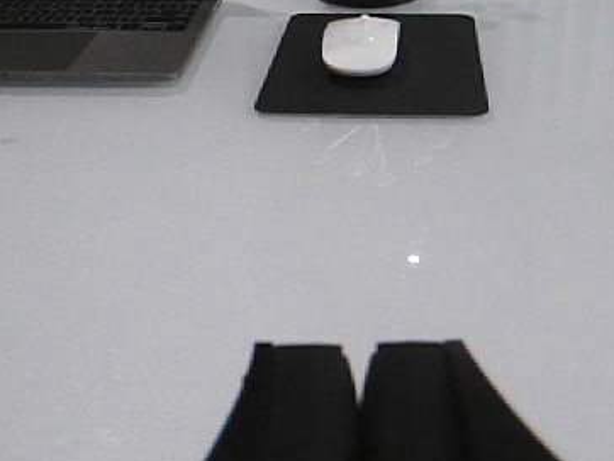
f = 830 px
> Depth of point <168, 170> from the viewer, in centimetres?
Around 51.5 centimetres
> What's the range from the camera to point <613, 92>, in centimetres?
Around 58.5 centimetres
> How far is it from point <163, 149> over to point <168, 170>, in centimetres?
Around 2.7 centimetres
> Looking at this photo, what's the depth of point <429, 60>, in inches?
Around 25.3 inches
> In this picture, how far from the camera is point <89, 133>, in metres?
Around 0.561 metres
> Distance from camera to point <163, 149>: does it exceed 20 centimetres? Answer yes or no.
Yes
